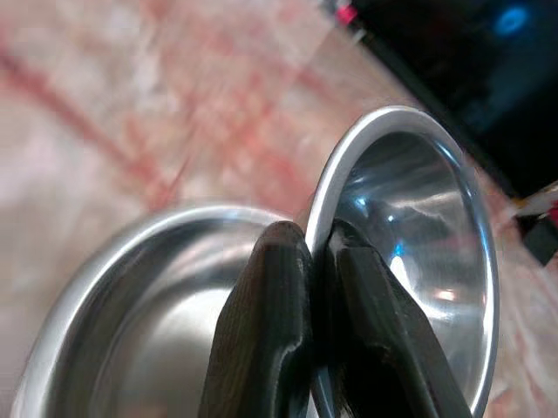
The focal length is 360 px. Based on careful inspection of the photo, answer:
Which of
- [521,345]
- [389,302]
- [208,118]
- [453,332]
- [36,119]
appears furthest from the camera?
[521,345]

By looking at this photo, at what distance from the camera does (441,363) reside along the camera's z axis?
6.0cm

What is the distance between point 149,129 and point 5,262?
123mm

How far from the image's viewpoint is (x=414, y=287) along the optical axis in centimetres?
16.7

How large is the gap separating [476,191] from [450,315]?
58 millimetres

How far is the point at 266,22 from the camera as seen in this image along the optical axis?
502 mm

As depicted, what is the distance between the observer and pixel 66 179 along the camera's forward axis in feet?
0.590

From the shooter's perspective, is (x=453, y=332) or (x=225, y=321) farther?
(x=453, y=332)

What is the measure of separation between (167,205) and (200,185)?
32mm

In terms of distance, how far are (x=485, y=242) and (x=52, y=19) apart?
302mm

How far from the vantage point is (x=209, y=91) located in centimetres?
30.6

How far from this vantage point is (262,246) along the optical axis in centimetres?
7.4

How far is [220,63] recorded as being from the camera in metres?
0.347

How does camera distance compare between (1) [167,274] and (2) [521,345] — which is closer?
(1) [167,274]

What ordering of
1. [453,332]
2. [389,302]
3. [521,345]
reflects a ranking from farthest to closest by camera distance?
[521,345], [453,332], [389,302]

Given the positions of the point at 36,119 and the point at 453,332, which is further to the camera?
the point at 36,119

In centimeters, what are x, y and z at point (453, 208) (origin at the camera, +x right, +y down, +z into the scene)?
(7.9, 0.0, 16.1)

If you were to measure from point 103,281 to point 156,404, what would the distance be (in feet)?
0.184

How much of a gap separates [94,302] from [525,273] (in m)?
0.676

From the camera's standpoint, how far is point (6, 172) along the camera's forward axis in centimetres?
16.3

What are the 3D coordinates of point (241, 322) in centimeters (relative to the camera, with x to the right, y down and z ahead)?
(-0.7, 2.0, 6.1)

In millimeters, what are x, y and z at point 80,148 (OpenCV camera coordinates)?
(-113, -34, 196)

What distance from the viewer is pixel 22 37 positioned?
216mm
